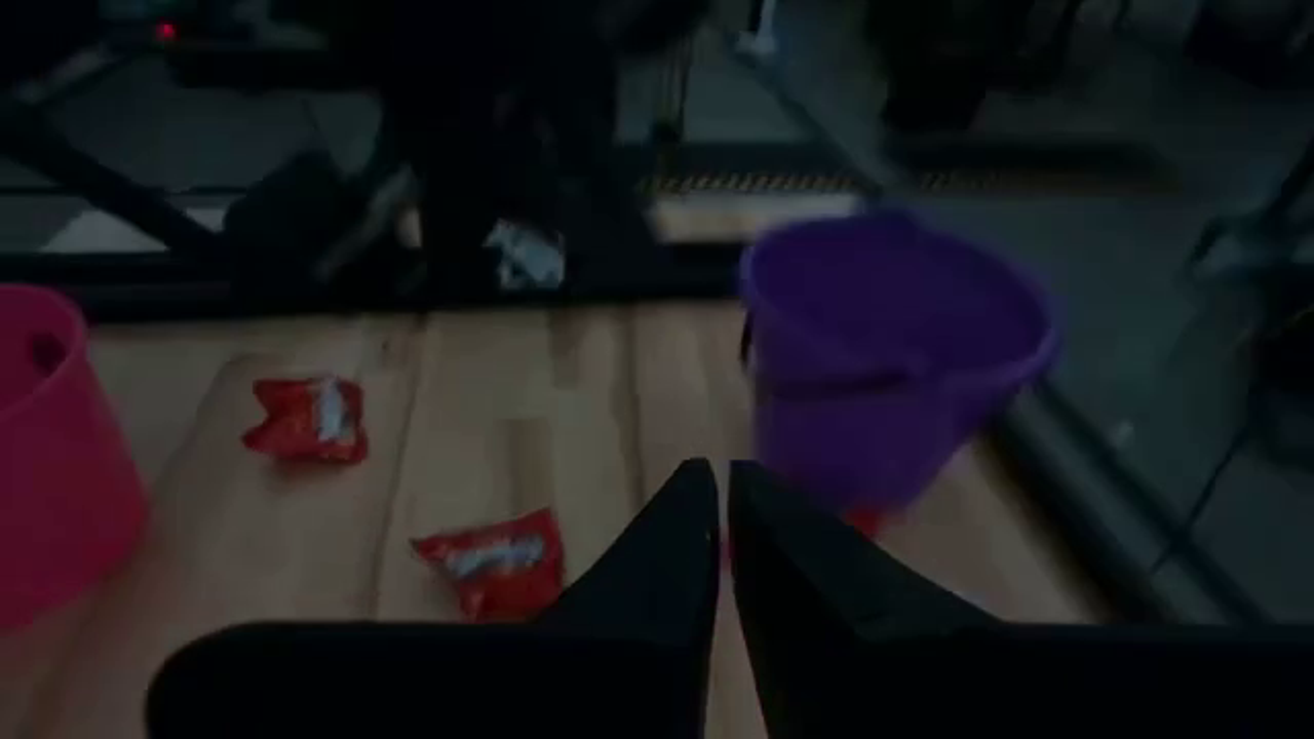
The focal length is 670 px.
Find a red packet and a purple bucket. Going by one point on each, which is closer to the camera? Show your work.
Red packet: pixel (499, 561), depth ≈ 34.5 cm
Purple bucket: pixel (906, 335), depth ≈ 43.3 cm
Comparison: 34.5 < 43.3
Answer: red packet
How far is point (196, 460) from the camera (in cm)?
40.9
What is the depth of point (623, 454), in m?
0.432
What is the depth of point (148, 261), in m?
0.532
